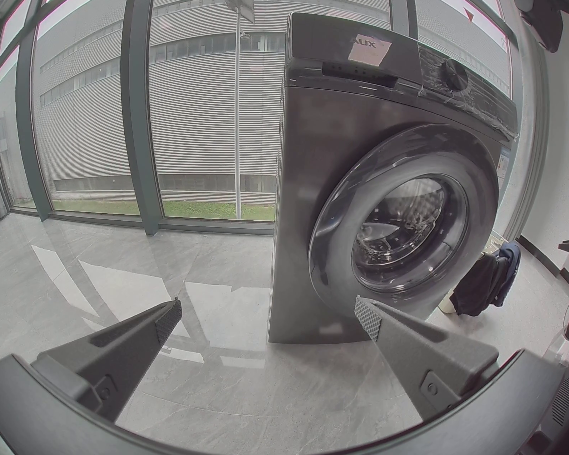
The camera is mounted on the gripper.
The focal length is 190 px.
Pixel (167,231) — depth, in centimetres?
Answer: 109.2 cm.
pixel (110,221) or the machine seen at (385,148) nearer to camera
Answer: The machine seen at (385,148) is closer to the camera.
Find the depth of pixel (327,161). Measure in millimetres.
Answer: I'd estimate 282 mm.
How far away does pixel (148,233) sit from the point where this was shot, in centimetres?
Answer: That's 103.1 cm.
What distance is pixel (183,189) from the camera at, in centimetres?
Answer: 105.6 cm or so.
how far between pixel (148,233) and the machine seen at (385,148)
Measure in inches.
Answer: They're about 51.7 in apart.
